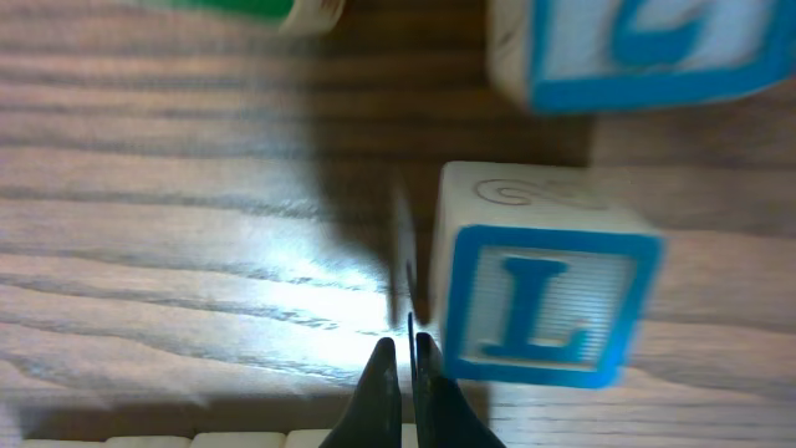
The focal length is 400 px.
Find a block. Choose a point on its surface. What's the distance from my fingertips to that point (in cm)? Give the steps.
Where the fingertips would meet: pixel (393, 370), depth ≈ 9.5 cm
Block: pixel (545, 256), depth ≈ 5.8 cm
Ahead = object depth - fingertip depth = 5.8 - 9.5 = -3.7 cm
Right of the fingertips ≈ 2.2 cm
Down from the fingertips ≈ -3.0 cm
Straight-line distance = sqrt(ahead^2 + right^2 + down^2) = sqrt((-3.7)^2 + 2.2^2 + (-3.0)^2) = 5.2 cm
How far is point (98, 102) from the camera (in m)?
0.083
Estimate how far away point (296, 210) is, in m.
0.091
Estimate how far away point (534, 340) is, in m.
0.065
